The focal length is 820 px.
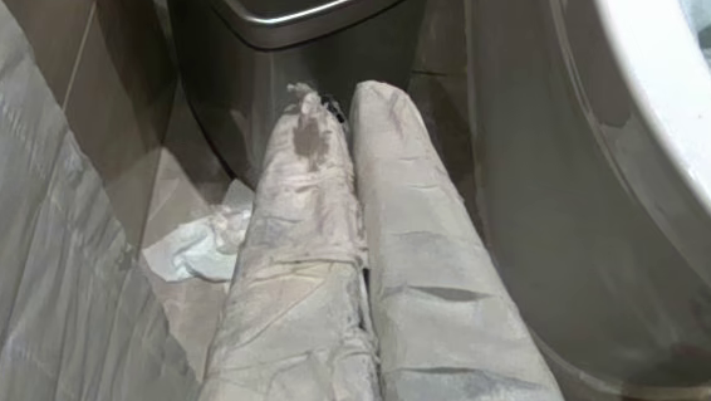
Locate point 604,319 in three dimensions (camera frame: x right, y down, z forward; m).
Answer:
(0.220, 0.105, 0.769)

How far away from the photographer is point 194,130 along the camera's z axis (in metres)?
0.894

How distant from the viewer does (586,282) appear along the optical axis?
76.0 cm

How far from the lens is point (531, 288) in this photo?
81.4 cm

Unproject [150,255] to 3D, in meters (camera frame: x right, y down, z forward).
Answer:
(-0.208, 0.055, 0.821)

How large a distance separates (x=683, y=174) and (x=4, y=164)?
306mm

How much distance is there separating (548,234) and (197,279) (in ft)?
1.102

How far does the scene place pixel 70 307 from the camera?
309 millimetres

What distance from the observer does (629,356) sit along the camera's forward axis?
0.766 m

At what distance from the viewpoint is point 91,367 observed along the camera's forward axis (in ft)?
1.104

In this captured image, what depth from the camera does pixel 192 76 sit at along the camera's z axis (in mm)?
744

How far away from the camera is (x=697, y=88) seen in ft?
1.386

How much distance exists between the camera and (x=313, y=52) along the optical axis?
625 millimetres

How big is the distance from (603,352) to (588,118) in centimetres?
36.0

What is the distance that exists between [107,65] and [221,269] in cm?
25.0

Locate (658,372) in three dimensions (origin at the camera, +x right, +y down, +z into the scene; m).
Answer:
(0.263, 0.149, 0.761)
